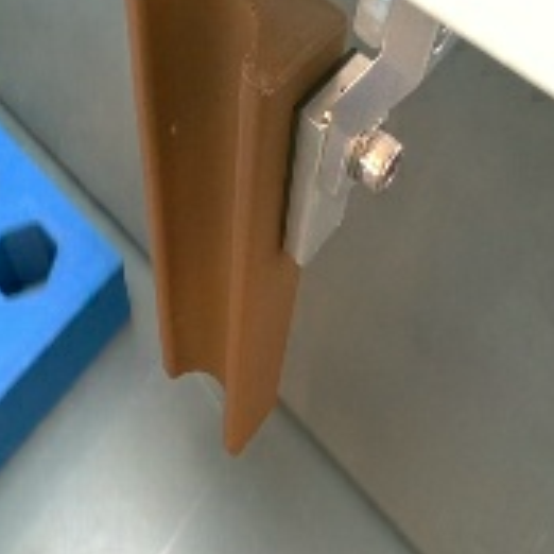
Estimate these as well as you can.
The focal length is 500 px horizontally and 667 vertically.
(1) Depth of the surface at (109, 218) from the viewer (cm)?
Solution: That's 36.7 cm.
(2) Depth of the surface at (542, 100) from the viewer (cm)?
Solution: That's 25.1 cm.
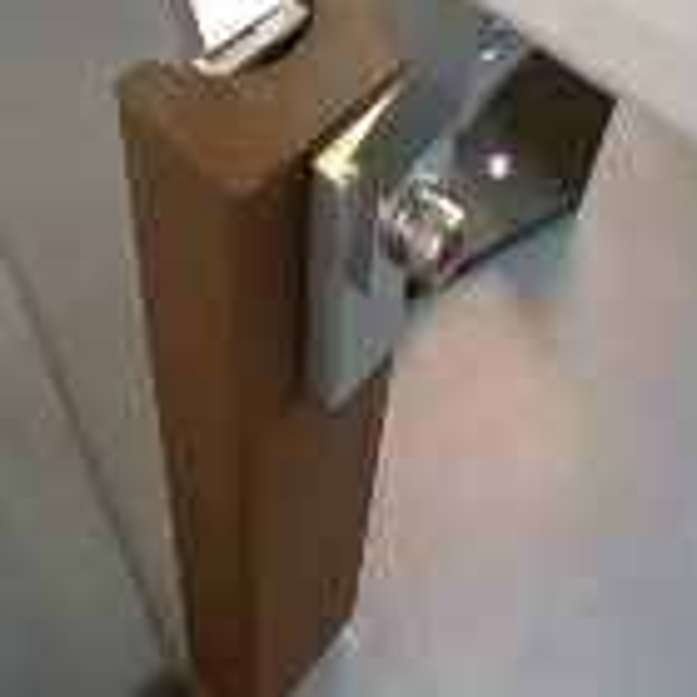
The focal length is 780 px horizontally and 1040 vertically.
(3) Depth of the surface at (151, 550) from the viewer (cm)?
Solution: That's 24.4 cm.
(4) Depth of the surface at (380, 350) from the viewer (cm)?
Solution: That's 15.8 cm.
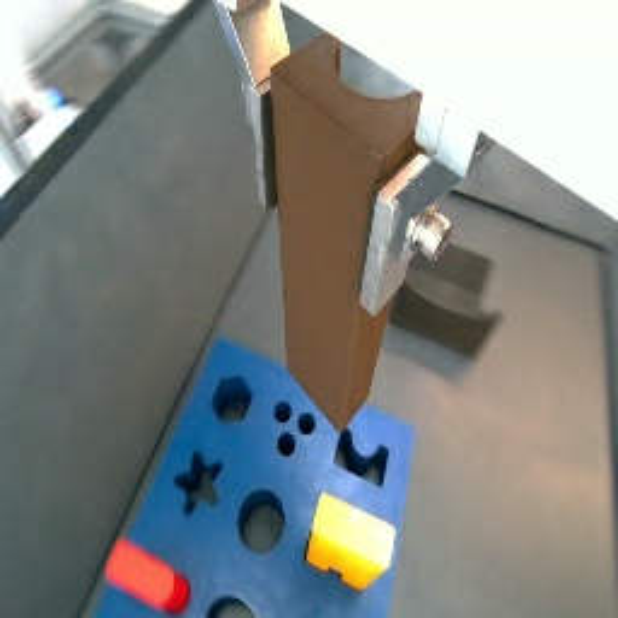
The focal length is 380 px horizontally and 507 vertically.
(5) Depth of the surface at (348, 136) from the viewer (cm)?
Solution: That's 11.2 cm.
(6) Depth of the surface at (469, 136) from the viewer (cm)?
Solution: That's 9.2 cm.
